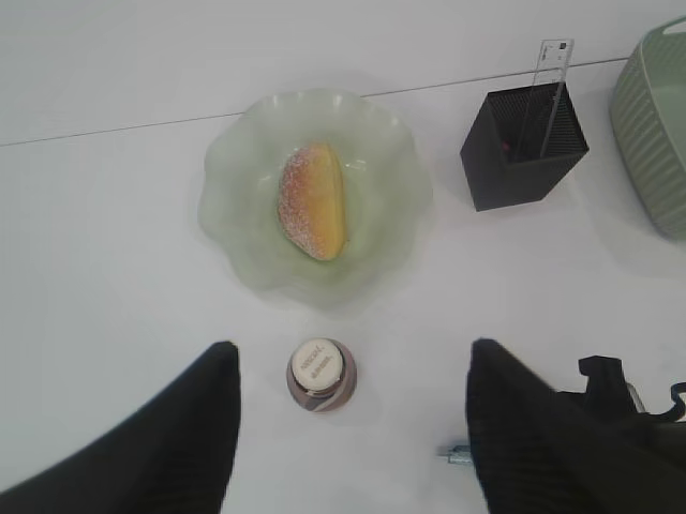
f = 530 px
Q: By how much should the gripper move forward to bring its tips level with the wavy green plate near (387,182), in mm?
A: 423
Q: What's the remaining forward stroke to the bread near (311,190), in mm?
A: 367
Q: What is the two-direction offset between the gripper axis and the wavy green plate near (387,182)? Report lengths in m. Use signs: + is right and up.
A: [0.039, -0.065]
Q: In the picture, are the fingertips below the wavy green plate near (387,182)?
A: yes
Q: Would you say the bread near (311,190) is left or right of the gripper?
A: left
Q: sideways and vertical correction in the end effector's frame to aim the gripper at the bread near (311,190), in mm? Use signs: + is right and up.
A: [-35, -58]
